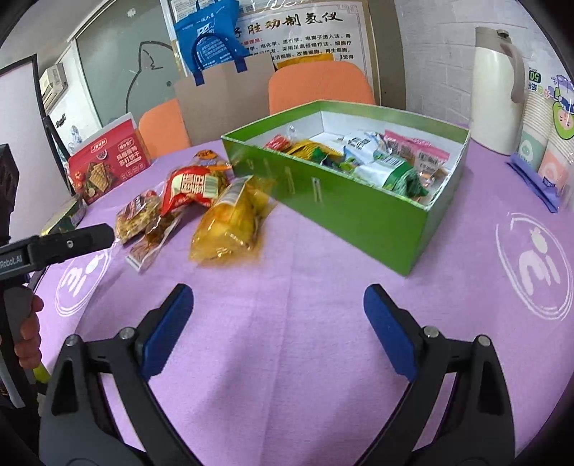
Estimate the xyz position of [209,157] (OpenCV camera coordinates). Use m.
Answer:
(-0.101, -0.103, 0.309)

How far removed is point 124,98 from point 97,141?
0.94 m

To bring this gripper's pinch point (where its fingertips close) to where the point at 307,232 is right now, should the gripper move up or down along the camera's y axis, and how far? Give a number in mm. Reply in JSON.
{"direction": "up", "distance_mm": 30}

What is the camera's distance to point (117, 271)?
0.21 meters

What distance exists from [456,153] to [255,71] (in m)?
0.72

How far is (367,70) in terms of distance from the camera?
756mm

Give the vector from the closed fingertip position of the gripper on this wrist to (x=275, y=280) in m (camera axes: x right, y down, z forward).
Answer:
(-0.002, 0.006, 0.041)

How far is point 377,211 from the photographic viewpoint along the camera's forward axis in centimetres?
13.1

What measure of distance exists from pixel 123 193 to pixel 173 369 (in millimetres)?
431

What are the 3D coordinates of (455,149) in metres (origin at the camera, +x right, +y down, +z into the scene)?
(0.226, -0.097, 0.198)

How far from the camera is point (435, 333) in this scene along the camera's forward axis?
6.1 cm

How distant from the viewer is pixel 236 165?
0.29 m

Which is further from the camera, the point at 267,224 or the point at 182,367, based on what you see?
the point at 267,224

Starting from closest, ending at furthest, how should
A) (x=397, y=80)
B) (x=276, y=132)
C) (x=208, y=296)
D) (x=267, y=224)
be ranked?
(x=208, y=296), (x=267, y=224), (x=276, y=132), (x=397, y=80)

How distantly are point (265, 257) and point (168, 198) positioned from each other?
0.462 ft

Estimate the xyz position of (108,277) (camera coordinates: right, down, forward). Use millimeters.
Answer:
(-209, 65, 210)

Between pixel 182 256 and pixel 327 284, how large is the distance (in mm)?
146

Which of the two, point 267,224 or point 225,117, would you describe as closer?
point 267,224

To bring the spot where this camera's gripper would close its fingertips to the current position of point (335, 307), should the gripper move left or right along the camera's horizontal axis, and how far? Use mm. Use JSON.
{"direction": "right", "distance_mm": 39}

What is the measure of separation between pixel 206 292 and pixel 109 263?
0.570ft

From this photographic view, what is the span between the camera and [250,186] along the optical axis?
216mm

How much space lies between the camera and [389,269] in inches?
5.95

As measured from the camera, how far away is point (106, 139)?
1.338 ft

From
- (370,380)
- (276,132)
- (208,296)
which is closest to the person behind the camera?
(370,380)

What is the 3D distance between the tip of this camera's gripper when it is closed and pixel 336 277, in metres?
0.05

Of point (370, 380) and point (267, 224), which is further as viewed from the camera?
point (267, 224)

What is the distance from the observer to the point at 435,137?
0.705ft
